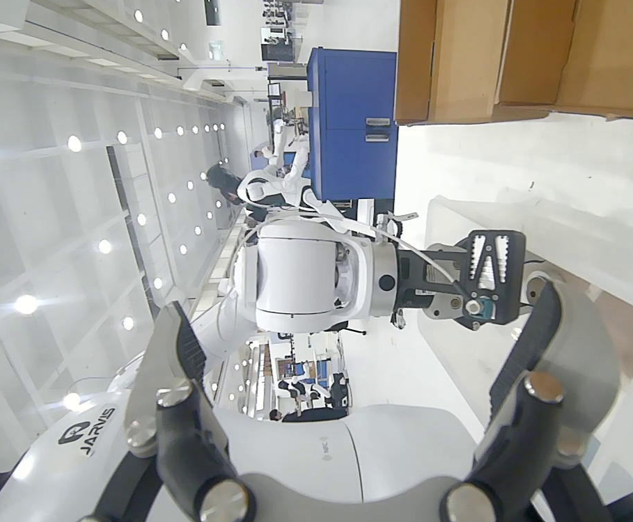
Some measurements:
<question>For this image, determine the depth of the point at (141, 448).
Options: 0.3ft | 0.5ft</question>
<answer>0.3ft</answer>
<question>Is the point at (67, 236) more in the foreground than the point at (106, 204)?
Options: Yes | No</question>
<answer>Yes</answer>
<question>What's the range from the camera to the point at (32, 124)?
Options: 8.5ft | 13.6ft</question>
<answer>13.6ft</answer>
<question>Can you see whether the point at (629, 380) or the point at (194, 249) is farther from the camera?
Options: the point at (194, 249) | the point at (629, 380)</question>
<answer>the point at (194, 249)</answer>
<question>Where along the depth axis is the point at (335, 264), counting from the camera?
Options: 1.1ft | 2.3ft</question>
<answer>1.1ft</answer>
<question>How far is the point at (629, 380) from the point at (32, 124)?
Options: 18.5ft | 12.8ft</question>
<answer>18.5ft</answer>
